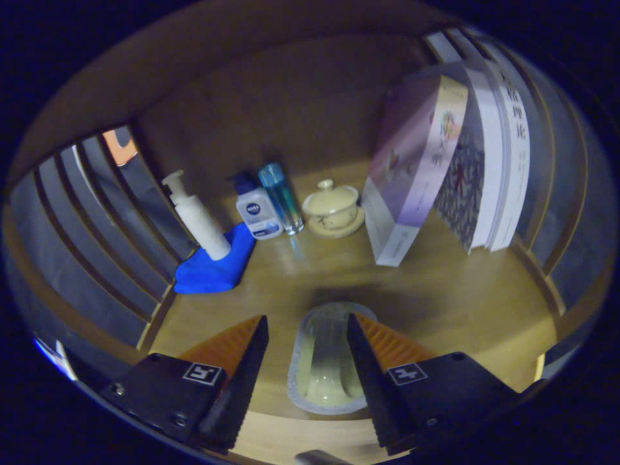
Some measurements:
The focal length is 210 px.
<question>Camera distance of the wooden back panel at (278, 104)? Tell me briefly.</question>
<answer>It's roughly 25.3 cm from the lens.</answer>
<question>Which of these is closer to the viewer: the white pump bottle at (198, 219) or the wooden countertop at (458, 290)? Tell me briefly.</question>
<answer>The nearer one is the wooden countertop.</answer>
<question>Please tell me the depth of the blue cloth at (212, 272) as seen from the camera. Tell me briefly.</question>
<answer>Roughly 29.4 cm from the viewpoint.</answer>
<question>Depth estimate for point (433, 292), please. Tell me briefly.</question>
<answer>It's roughly 18.6 cm from the lens.</answer>
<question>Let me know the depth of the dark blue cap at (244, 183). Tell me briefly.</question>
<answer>Depth: 30.6 cm.</answer>
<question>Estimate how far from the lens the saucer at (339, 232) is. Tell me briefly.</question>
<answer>I'd say 31.0 cm.</answer>
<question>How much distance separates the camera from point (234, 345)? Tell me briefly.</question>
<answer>Somewhere near 9.4 cm.</answer>
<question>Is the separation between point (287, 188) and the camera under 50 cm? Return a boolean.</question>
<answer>true</answer>
